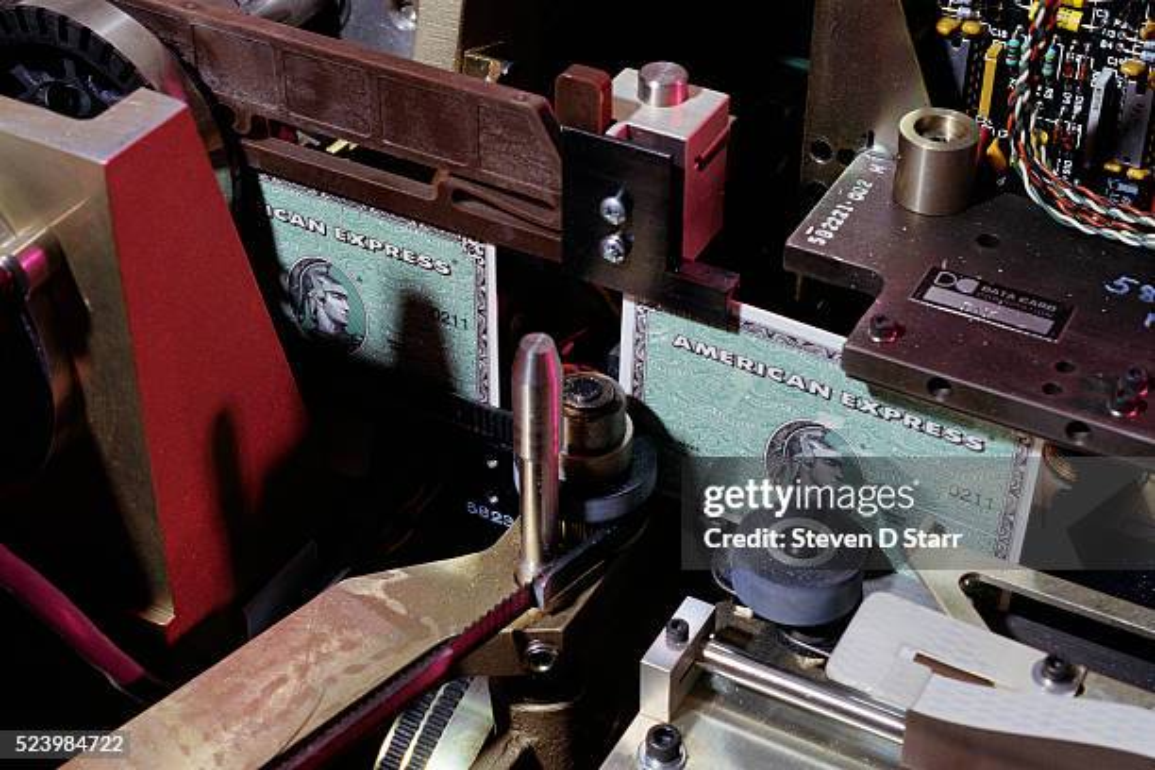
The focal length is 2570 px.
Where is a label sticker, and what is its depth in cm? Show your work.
Position in the image: (993, 302)
Opposite edges: (921, 284), (1065, 323)
Size in pixels = sqrt((1065 - 921)**2 + (323 - 284)**2) = 149 px
Physical size ~ 2.8 cm
Depth = focal length * physical size / size in pixels = 2570 * 2.8 / 149 = 48.3 cm
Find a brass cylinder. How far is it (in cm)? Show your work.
Position in the image: (935, 161)
Opposite edges: (929, 214), (942, 110)
Size in pixels = sqrt((942 - 929)**2 + (214 - 110)**2) = 105 px
Physical size ~ 2.0 cm
Depth = focal length * physical size / size in pixels = 2570 * 2.0 / 105 = 49.0 cm
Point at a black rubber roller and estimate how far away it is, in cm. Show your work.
Position in the image: (799, 570)
Opposite edges: (731, 559), (861, 582)
Size in pixels = sqrt((861 - 731)**2 + (582 - 559)**2) = 132 px
Physical size ~ 2.5 cm
Depth = focal length * physical size / size in pixels = 2570 * 2.5 / 132 = 48.7 cm
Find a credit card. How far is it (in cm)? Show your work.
Position in the image: (823, 421)
Opposite edges: (623, 342), (1027, 501)
Size in pixels = sqrt((1027 - 623)**2 + (501 - 342)**2) = 434 px
Physical size ~ 8.5 cm
Depth = focal length * physical size / size in pixels = 2570 * 8.5 / 434 = 50.3 cm
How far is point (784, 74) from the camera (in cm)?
57.5
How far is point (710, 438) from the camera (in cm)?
52.4
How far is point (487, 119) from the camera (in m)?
0.495
